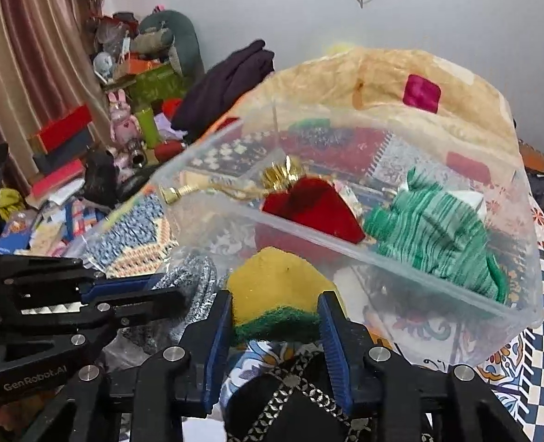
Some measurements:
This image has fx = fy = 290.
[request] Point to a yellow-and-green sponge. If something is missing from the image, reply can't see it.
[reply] (x=276, y=289)
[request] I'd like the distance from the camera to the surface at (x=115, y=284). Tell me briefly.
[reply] It's 14.5 cm away.
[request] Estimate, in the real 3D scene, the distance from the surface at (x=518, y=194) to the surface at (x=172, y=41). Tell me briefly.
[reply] Roughly 183.8 cm.
